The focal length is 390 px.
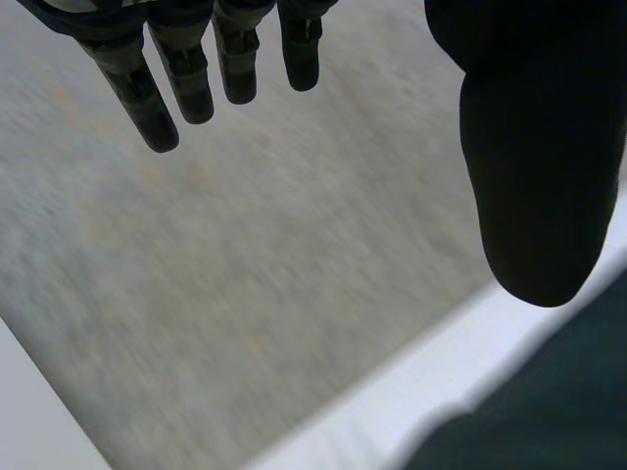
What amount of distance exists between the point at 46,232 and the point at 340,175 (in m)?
0.430

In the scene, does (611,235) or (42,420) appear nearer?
(42,420)

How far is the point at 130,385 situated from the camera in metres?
0.548

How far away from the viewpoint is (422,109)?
0.633 meters

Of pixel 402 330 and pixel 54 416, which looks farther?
pixel 402 330

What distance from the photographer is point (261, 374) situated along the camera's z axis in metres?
0.581

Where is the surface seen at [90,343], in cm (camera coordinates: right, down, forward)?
(-31.6, 14.8, 53.9)

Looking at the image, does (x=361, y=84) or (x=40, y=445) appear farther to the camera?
(x=361, y=84)

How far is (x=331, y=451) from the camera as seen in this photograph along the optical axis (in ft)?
1.621

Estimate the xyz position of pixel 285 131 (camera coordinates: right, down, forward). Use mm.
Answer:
(-45, -164, 592)

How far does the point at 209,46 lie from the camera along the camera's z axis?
570 mm

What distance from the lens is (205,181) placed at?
1.867 feet

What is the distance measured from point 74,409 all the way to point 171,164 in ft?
1.224

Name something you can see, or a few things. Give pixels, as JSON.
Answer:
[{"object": "shorts", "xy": [549, 411]}]

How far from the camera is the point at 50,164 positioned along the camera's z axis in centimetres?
53.2

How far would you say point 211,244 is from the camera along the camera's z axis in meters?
0.570

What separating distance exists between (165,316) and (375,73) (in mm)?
498

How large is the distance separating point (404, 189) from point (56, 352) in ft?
1.862
